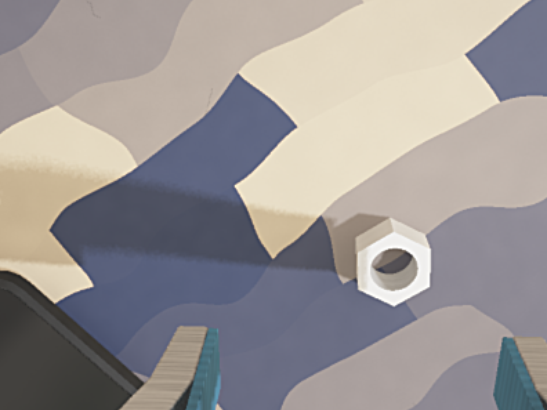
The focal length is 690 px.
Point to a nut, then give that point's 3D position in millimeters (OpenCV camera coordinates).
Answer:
(402,279), at (36, 21, 191)

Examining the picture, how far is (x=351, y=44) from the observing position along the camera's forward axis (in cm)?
17.4

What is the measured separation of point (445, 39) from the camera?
0.172 meters

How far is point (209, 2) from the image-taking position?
0.172m

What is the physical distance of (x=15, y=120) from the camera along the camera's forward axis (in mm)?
185

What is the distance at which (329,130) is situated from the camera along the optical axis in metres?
0.182

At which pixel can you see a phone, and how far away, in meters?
(36, 407), 0.209 meters

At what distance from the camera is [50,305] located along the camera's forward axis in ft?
0.660

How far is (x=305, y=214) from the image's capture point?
19.1cm

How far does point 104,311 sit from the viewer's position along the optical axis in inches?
8.08
